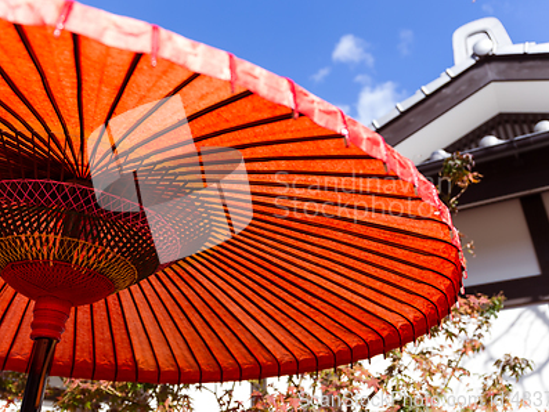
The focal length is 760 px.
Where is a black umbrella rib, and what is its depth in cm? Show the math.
Location: (354, 246)
Opposite edges: (255, 219), (455, 264)
Span in the image = sqrt((455 - 255)^2 + (264 - 219)^2) = 205 px
Real span: about 62.2 cm
Distance from the camera = focal length * real span / span in the image = 760 * 62.2 / 205 = 230.6 cm
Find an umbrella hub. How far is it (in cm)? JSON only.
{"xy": [42, 221], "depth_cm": 196.6}
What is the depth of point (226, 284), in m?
2.455
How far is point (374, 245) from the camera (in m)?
2.224
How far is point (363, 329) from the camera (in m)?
2.331
